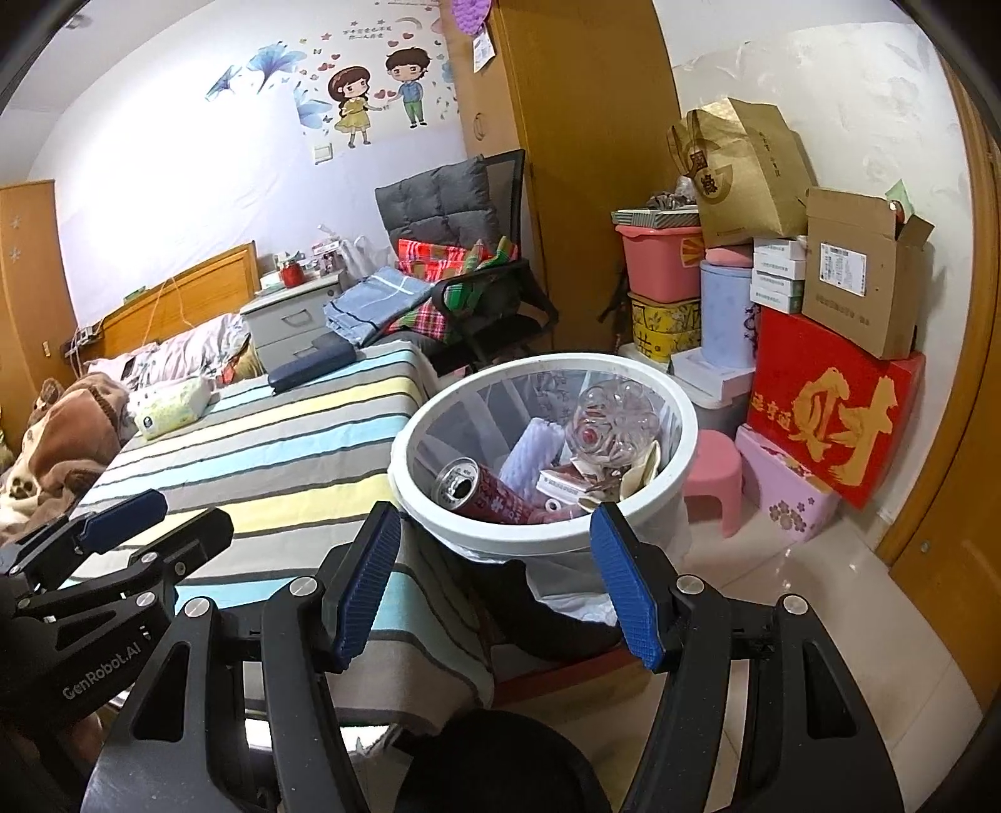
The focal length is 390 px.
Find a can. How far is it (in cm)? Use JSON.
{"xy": [467, 489], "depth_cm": 28.4}
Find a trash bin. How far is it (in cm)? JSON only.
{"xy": [481, 416], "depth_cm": 39.4}
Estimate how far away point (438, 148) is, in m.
1.424
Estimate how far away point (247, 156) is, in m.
1.216
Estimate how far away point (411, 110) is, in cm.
130.9
